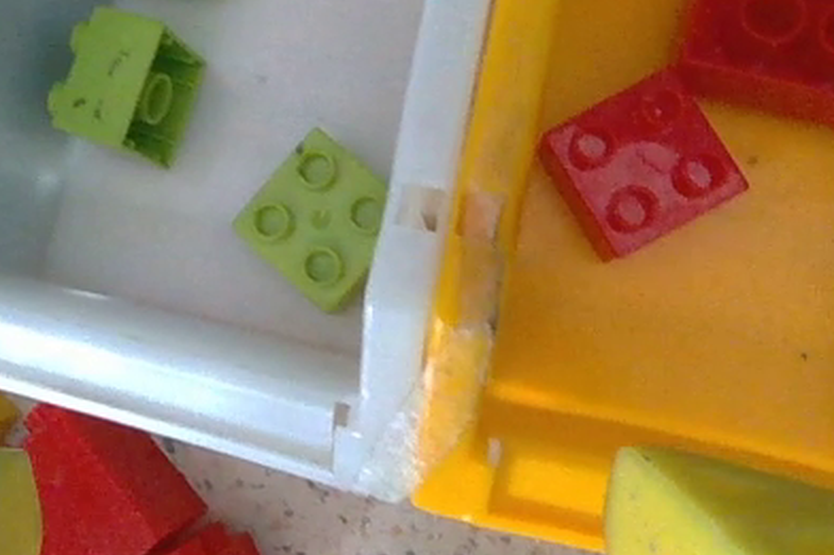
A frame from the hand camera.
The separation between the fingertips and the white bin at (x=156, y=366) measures nine centimetres.
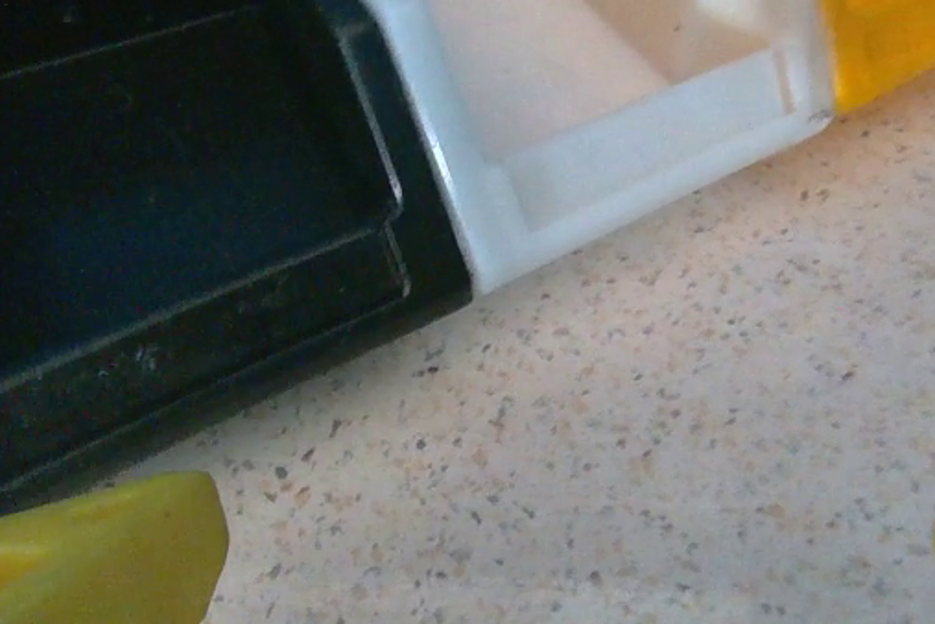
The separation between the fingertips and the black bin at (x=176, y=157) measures nineteen centimetres.
